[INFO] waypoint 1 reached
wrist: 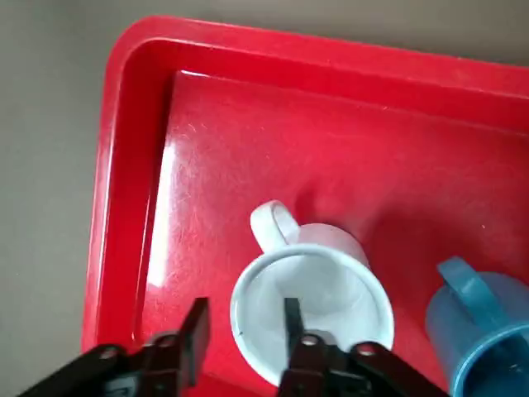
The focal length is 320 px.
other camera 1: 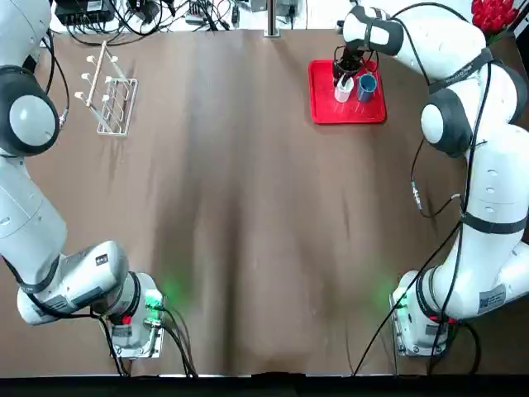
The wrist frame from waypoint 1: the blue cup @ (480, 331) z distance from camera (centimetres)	13.8
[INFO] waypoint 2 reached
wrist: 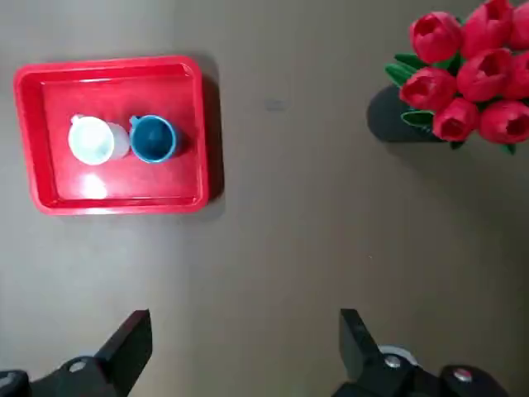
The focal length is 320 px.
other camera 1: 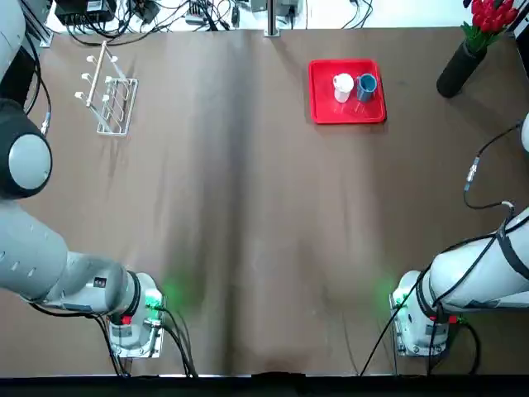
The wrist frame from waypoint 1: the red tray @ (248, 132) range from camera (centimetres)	21.1
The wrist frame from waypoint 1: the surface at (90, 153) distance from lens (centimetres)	24.3
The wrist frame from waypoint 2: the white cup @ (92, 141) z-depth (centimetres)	54.2
